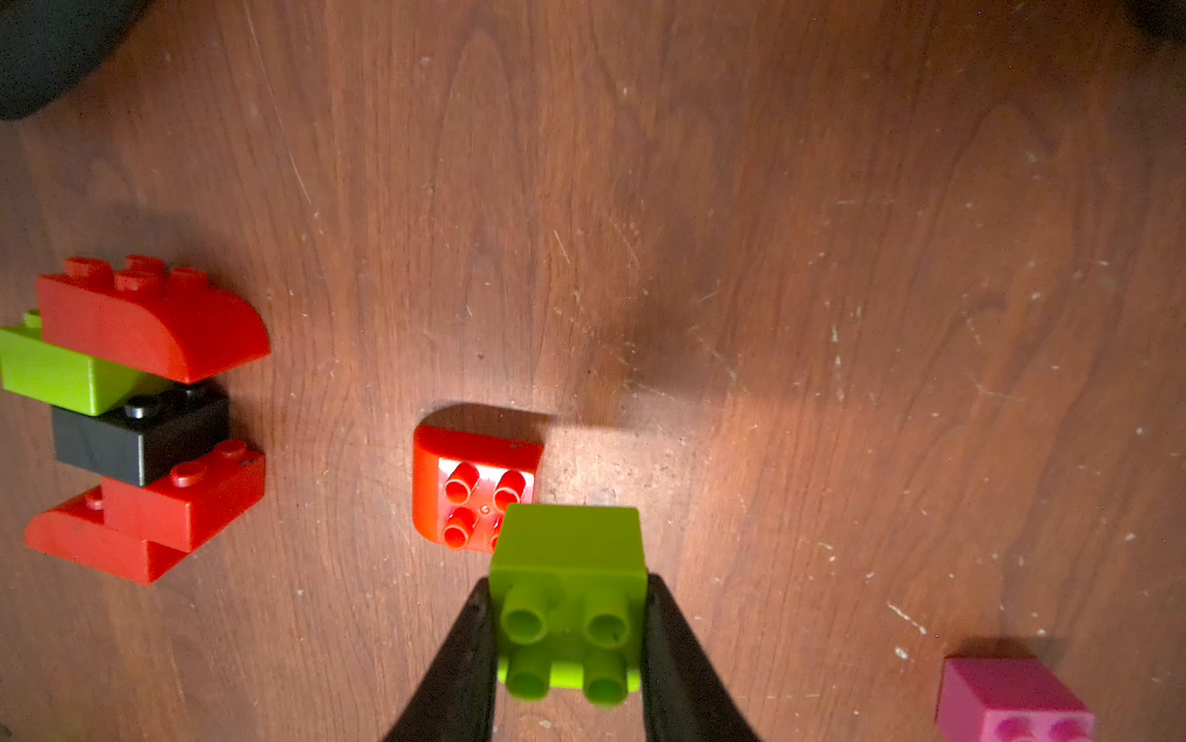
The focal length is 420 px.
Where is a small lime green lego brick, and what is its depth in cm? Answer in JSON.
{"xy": [566, 565], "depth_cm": 8.5}
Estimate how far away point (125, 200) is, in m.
0.140
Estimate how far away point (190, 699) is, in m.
0.199
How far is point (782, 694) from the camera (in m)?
0.174
